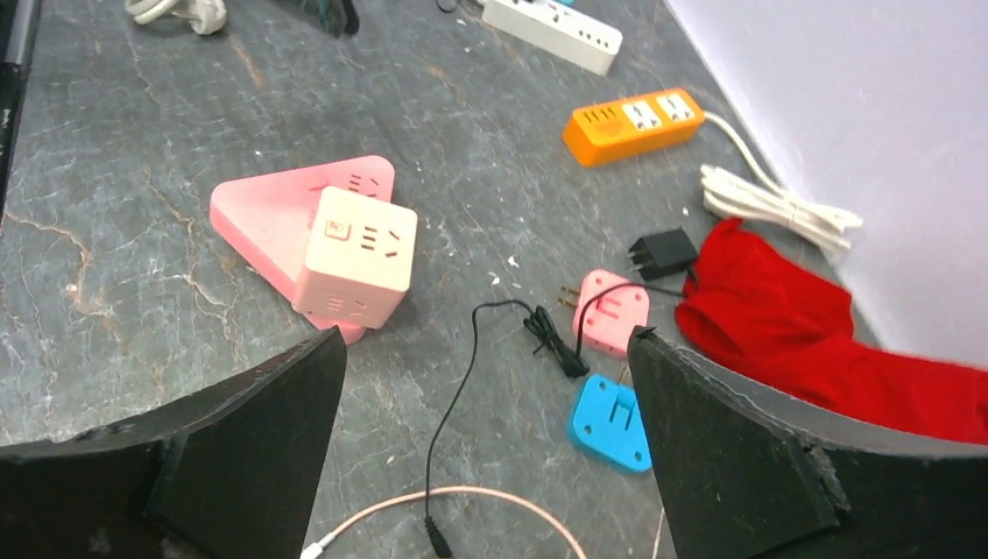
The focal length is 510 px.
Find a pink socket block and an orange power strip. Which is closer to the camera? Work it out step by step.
Pink socket block: at (262, 206), depth: about 33.6 cm
Orange power strip: at (622, 128), depth: about 49.3 cm
Comparison: 33.6 < 49.3
Closer: pink socket block
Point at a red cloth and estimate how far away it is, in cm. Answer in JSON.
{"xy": [763, 315], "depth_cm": 40.2}
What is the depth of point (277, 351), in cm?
33.7
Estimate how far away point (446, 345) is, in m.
0.370
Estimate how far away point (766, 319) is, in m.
0.401
